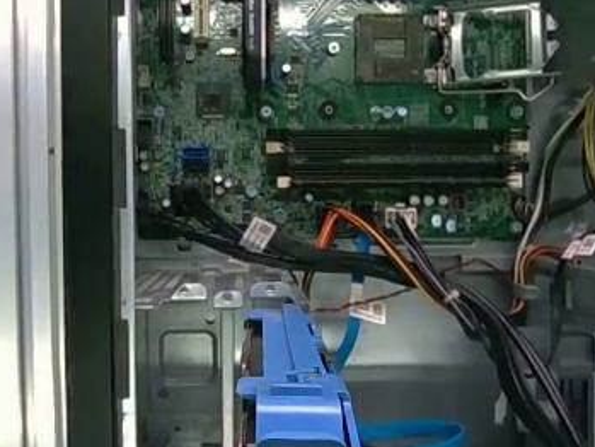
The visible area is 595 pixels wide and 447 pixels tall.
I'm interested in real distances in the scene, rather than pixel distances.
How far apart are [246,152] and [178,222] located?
7.1cm

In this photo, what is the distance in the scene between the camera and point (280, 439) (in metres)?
0.13

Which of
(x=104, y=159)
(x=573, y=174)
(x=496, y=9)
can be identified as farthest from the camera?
(x=573, y=174)

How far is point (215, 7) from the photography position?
1.349 ft

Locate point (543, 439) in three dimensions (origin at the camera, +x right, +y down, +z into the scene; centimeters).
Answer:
(11.6, 10.2, 32.7)

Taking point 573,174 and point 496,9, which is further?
point 573,174

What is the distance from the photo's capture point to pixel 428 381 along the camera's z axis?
1.486ft

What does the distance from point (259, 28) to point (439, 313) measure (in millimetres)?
221

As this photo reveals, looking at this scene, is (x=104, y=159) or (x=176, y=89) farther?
(x=176, y=89)

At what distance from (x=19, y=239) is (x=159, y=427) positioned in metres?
0.15

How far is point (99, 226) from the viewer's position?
26.0 cm

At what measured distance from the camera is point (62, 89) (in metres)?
0.26

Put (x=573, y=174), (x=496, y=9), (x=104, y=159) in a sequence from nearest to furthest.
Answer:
(x=104, y=159) → (x=496, y=9) → (x=573, y=174)

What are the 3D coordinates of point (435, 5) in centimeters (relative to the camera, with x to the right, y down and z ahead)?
(8.5, -13.6, 42.8)

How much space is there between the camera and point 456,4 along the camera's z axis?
429 mm

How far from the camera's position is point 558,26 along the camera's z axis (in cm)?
40.6

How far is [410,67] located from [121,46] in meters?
0.21

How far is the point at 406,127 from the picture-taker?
42.9 centimetres

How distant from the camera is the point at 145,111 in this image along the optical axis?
41.3cm

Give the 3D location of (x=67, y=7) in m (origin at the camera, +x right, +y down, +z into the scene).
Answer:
(-0.089, -0.084, 0.256)

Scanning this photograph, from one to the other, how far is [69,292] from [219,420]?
0.21m

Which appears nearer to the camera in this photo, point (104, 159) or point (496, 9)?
point (104, 159)

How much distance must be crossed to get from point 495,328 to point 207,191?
0.598 feet
